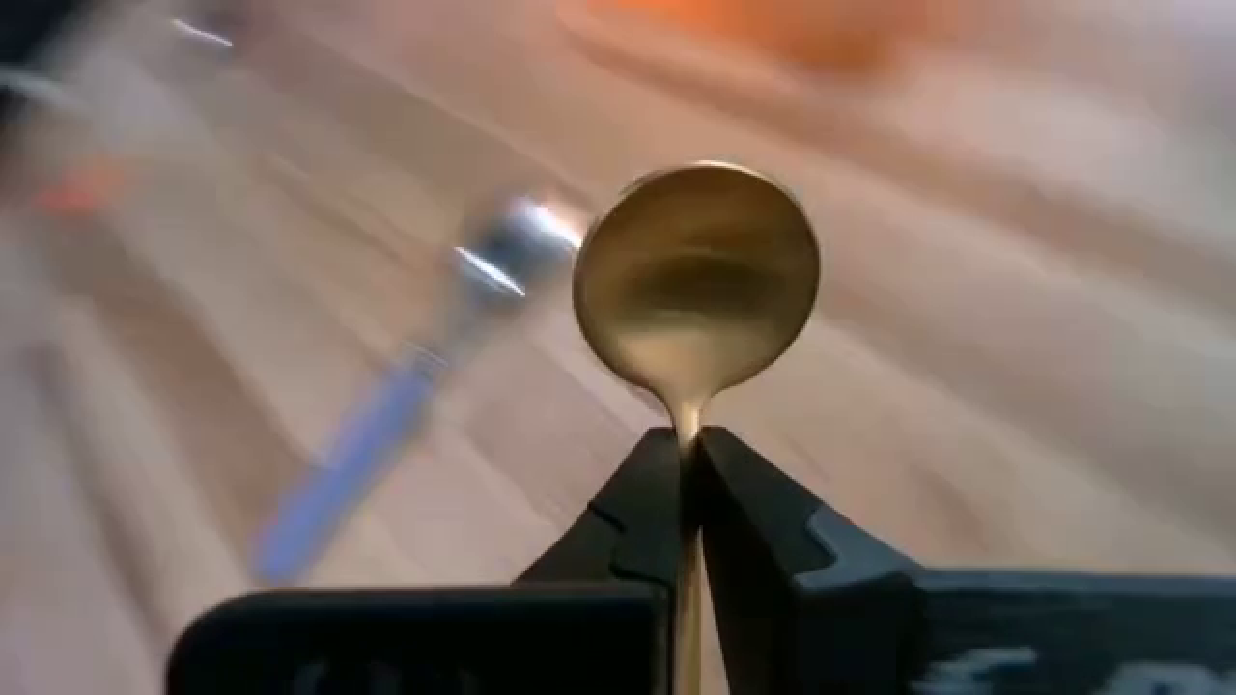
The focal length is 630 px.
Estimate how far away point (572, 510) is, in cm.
18.0
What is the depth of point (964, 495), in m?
0.14
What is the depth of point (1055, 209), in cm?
15.9
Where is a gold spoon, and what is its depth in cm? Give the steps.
Location: (698, 271)
Opposite edges: (625, 379), (767, 178)
Span in the image = sqrt((767 - 625)**2 + (379 - 178)**2) = 246 px
Real span ~ 4.2 cm
Distance = focal length * real span / span in the image = 630 * 4.2 / 246 = 10.8 cm
